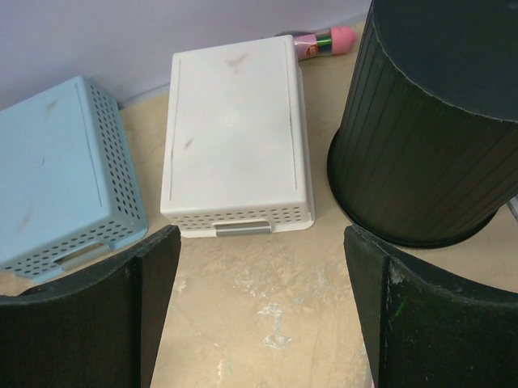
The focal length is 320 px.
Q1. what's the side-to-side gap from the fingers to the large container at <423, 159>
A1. Roughly 126 millimetres to the right for the large container at <423, 159>.

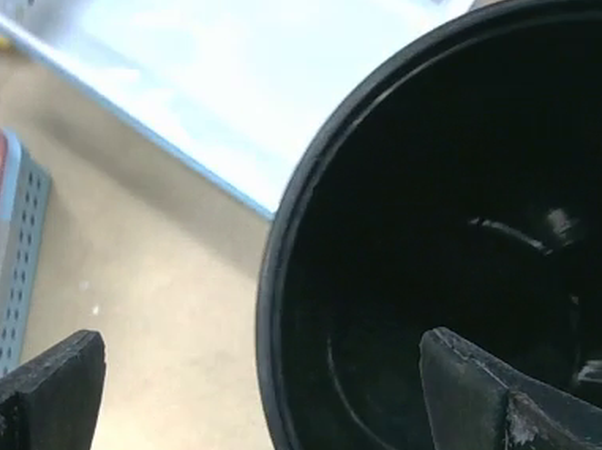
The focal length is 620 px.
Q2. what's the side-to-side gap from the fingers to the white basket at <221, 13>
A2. Roughly 33 millimetres to the left for the white basket at <221, 13>.

